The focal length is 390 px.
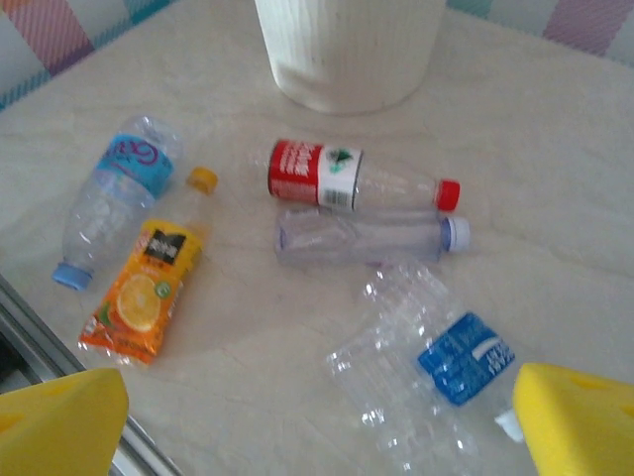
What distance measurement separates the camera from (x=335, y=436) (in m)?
0.317

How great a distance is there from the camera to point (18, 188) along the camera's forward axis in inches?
18.87

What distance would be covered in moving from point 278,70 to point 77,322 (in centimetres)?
38.0

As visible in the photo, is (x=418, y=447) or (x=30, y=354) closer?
(x=418, y=447)

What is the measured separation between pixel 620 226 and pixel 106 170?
53.1 cm

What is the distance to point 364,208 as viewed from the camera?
0.392 metres

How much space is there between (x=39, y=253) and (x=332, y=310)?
332 mm

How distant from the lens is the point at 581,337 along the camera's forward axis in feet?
1.131

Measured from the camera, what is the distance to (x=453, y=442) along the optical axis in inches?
12.18

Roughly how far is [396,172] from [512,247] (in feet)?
0.464

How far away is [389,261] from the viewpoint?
373 mm

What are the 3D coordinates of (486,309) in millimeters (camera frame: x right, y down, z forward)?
(164, 66, 363)

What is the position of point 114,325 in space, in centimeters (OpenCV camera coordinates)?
(-16.2, 7.1, 31.6)

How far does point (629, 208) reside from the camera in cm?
40.9

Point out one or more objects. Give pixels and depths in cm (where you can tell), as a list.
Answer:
- blue-labelled bottle (115, 197): 39.1 cm
- metal rail (20, 328): 38.5 cm
- crushed clear bottle (436, 367)

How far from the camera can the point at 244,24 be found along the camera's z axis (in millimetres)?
630

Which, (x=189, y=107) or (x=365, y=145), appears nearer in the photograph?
(x=365, y=145)

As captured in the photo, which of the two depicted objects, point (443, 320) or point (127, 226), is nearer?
point (443, 320)
